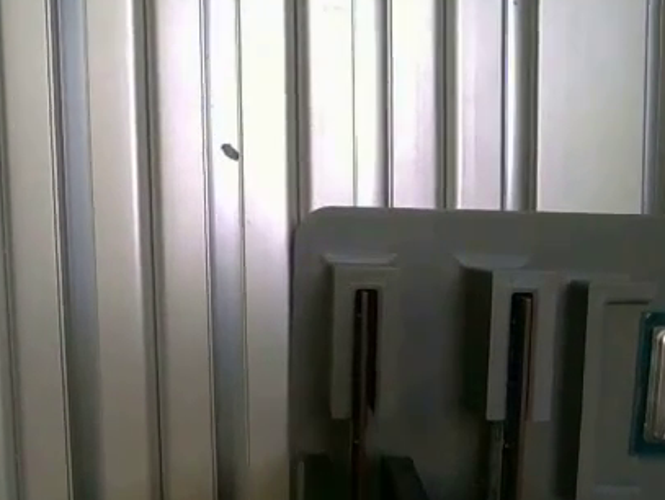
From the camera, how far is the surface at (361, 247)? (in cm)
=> 16.7 cm
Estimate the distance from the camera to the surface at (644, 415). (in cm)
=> 16.3 cm
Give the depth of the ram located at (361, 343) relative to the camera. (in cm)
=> 14.7 cm
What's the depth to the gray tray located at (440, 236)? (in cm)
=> 16.8 cm
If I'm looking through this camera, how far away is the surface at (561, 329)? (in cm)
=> 16.8 cm
